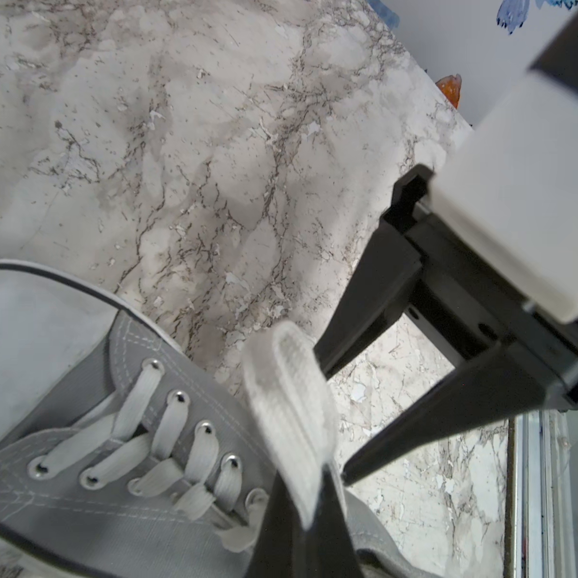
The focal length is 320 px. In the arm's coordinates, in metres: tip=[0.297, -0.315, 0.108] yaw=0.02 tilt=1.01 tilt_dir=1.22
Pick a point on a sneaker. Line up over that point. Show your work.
Sneaker: pixel (56, 428)
Going straight down, the gripper lands at: (244, 473)
Error right in the image ≈ -0.068 m
Error up in the image ≈ 0.014 m
Image right, in the arm's axes = (cos(yaw), sin(yaw)) = (cos(0.02), sin(0.02)) = (1.000, 0.020)
Image up, in the arm's axes = (-sin(yaw), cos(yaw)) = (-0.020, 1.000)
Move = error right × image right + error up × image up = -0.068 × (1.000, 0.020) + 0.014 × (-0.020, 1.000) = (-0.068, 0.013) m
Goal = tip + move = (0.297, -0.315) + (-0.068, 0.013) = (0.229, -0.302) m
Length of the move = √((-0.068)² + 0.013²) = 0.069 m
Lined up to begin with (within 0.02 m)? 0.069 ≥ 0.02, so no
